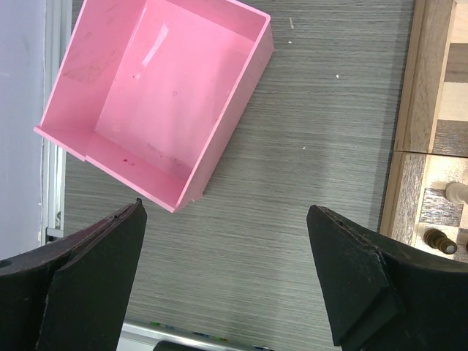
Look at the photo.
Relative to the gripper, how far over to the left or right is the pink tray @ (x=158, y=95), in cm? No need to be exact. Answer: 8 centimeters left.
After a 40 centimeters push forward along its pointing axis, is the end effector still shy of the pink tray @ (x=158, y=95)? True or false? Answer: False.
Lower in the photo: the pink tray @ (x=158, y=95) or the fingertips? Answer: The fingertips.
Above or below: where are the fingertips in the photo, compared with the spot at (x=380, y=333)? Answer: Above.
